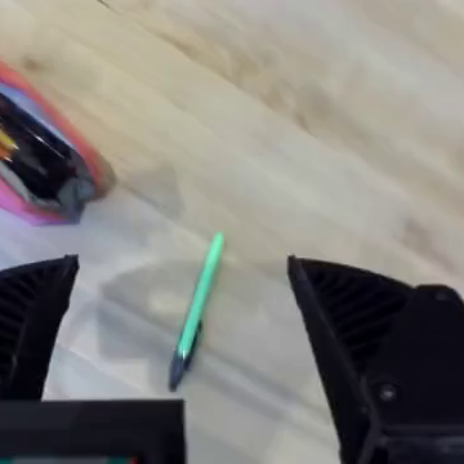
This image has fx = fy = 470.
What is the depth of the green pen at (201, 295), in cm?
41.0
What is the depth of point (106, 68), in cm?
42.7
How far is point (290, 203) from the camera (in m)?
0.433
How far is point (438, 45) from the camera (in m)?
0.454
